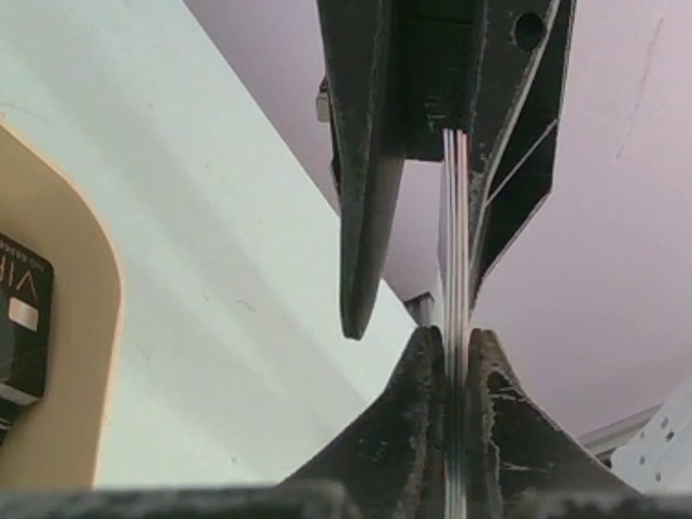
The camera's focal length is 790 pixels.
- Let me know the depth of pixel (107, 202). [cm] Answer in JSON.
- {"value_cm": 37.4}
- Give me the range from the camera to pixel (656, 277). [cm] Answer in JSON.
- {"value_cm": 77.7}
- What's the additional depth of pixel (153, 242) compared with pixel (404, 134)? [cm] Answer in JSON.
- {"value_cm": 16.7}
- How far away does pixel (676, 90) sit from the point where this was shot? [cm] Answer in JSON.
- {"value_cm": 65.8}
- What's the distance from my viewpoint to pixel (235, 13)? [cm] Answer in JSON.
- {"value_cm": 62.9}
- How far away from the viewer does pixel (525, 164) sit? [cm] Answer in JSON.
- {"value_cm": 23.8}
